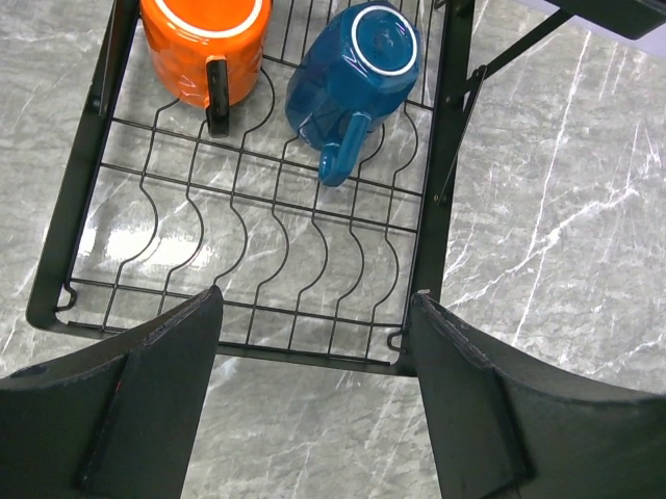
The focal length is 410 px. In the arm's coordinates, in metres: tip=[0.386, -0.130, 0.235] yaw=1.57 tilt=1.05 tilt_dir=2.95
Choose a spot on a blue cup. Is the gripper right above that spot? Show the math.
Blue cup: at (354, 67)
Where the gripper would land: (244, 303)
Offset right in the image ≈ 0.045 m
Offset up in the image ≈ 0.148 m
Image right, in the arm's axes = (cos(yaw), sin(yaw)) = (cos(1.57), sin(1.57)) = (0.001, 1.000)
Image up, in the arm's axes = (-sin(yaw), cos(yaw)) = (-1.000, 0.001)
Move = offset right * image right + offset up * image up = 0.045 * (0.001, 1.000) + 0.148 * (-1.000, 0.001) = (-0.148, 0.045) m
Goal = tip + move = (0.386, -0.130) + (-0.148, 0.045) = (0.238, -0.085) m
Distance to move = sqrt((-0.148)^2 + 0.045^2) = 0.155 m
Lined up (within 0.02 m)? 0.155 >= 0.02, so no
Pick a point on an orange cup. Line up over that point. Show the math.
Orange cup: at (204, 42)
Where the gripper would land: (244, 303)
Offset right in the image ≈ -0.046 m
Offset up in the image ≈ 0.162 m
Image right, in the arm's axes = (cos(yaw), sin(yaw)) = (cos(1.57), sin(1.57)) = (0.001, 1.000)
Image up, in the arm's axes = (-sin(yaw), cos(yaw)) = (-1.000, 0.001)
Move = offset right * image right + offset up * image up = -0.046 * (0.001, 1.000) + 0.162 * (-1.000, 0.001) = (-0.162, -0.046) m
Goal = tip + move = (0.386, -0.130) + (-0.162, -0.046) = (0.224, -0.176) m
Distance to move = sqrt((-0.162)^2 + (-0.046)^2) = 0.168 m
Lined up already (within 0.02 m)? 0.168 >= 0.02, so no
